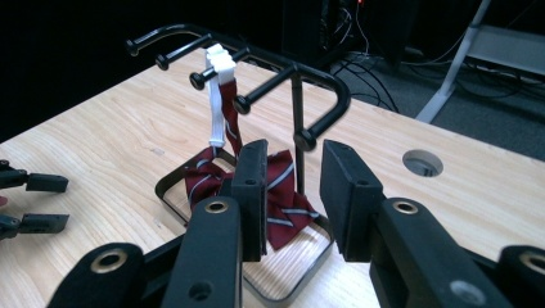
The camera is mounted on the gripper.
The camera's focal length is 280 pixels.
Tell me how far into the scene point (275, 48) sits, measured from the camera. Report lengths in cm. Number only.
167.3
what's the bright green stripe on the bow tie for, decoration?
The stripes on the bow tie are pale grey-blue, not bright green.
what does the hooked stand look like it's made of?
Black-coated metal
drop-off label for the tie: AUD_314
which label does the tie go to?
AUD_314
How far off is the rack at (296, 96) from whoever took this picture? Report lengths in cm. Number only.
20.1
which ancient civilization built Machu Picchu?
The Inca
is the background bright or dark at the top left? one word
Dark
